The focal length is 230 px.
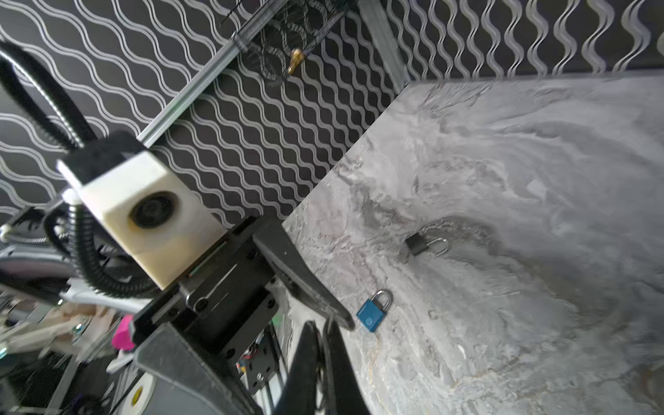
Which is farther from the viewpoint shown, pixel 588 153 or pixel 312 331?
pixel 588 153

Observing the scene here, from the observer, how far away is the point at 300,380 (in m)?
0.064

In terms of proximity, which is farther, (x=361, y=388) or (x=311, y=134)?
(x=311, y=134)

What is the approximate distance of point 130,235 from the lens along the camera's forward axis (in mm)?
105

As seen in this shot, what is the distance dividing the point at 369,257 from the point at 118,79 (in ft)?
2.045

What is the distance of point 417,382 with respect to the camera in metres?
0.299

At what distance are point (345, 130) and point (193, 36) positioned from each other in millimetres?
464

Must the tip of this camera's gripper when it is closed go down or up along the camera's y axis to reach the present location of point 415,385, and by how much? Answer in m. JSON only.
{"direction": "down", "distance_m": 0.170}

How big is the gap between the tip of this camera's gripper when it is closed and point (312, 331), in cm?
1.2

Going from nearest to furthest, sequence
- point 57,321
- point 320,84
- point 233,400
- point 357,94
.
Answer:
point 233,400
point 320,84
point 357,94
point 57,321

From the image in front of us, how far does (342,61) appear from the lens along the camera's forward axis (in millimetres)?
695

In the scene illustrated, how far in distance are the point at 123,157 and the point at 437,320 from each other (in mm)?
377

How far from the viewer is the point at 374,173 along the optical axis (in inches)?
23.13

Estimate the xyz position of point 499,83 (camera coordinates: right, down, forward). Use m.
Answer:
(0.392, -0.244, 0.508)

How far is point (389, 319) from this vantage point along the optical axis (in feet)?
1.192

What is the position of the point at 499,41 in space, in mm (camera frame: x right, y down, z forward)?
(385, -323, 499)

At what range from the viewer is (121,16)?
18.03 inches

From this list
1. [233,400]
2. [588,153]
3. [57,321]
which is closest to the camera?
[233,400]

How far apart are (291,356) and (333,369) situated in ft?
1.406

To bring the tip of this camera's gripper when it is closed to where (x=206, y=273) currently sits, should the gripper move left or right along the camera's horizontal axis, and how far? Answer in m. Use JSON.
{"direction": "left", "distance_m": 0.068}

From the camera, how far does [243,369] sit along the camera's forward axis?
1.527 feet

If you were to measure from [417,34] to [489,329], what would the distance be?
26.78 inches

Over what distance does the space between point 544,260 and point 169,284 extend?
405 mm

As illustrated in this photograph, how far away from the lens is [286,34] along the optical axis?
1.960 ft

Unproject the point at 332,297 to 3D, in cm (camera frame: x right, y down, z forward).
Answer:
(0.7, 4.9, 12.6)

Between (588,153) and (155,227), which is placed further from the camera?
(588,153)

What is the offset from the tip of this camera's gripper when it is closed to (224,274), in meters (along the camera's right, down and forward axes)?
(-0.060, -0.007, 0.052)
